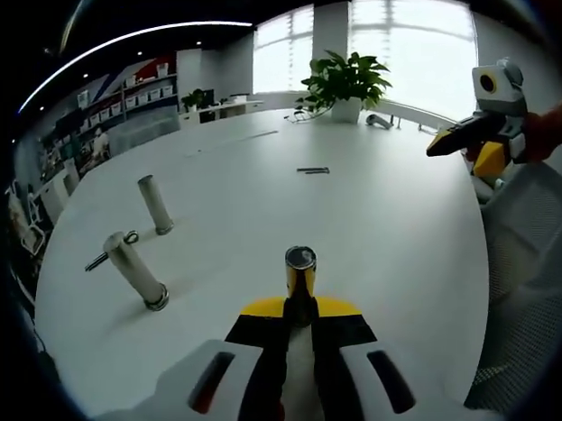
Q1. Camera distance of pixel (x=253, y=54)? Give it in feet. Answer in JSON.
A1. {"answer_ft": 10.6}

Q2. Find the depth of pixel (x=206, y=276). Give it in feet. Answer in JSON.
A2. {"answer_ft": 0.5}

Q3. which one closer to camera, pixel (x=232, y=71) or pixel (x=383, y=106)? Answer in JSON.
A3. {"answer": "pixel (x=383, y=106)"}

